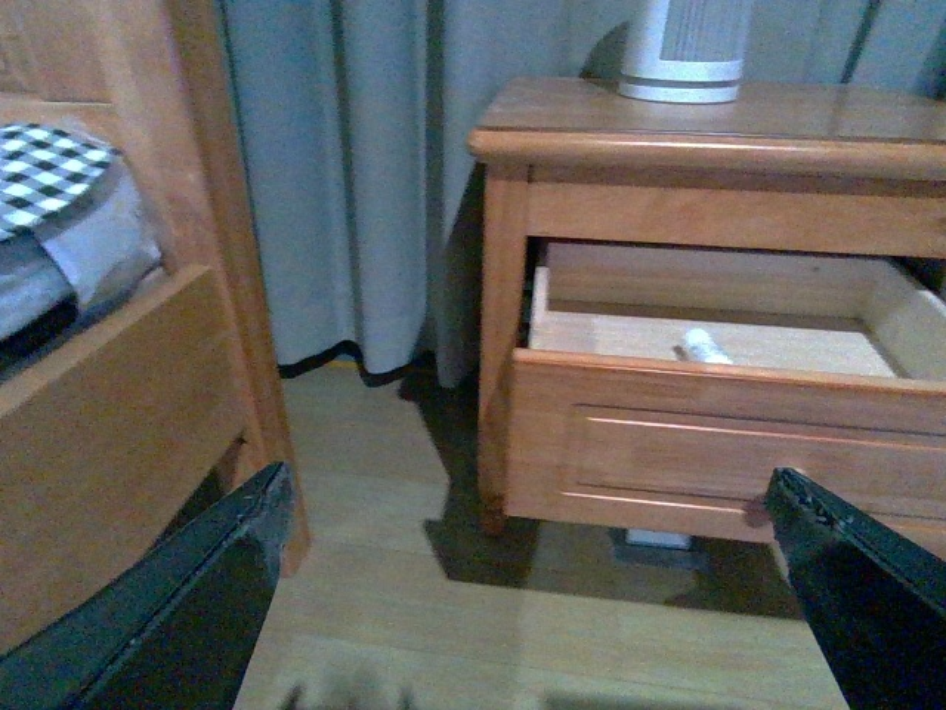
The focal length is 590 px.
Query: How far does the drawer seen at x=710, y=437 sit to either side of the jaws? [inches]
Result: right by 6.0 inches
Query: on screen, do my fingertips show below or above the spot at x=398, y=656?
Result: above
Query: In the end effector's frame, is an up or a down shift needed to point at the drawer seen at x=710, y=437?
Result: down
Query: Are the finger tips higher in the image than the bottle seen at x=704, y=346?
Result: no
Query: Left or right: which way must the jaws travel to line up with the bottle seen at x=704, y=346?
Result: right
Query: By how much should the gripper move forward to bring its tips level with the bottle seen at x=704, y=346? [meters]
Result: 0.366 meters
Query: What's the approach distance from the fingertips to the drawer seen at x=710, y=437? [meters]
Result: 0.241 meters
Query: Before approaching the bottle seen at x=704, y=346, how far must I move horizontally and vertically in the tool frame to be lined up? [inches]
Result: right by 7.5 inches, down by 6.7 inches
